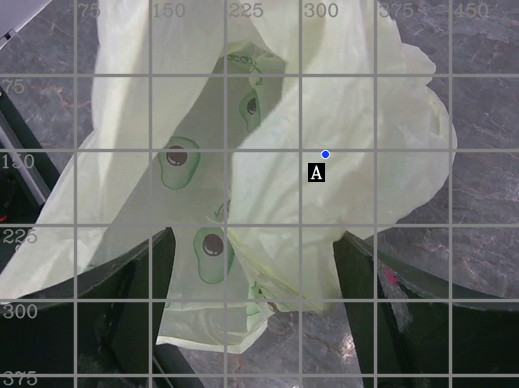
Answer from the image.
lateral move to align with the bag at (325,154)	2.4 centimeters right
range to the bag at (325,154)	10.4 centimeters
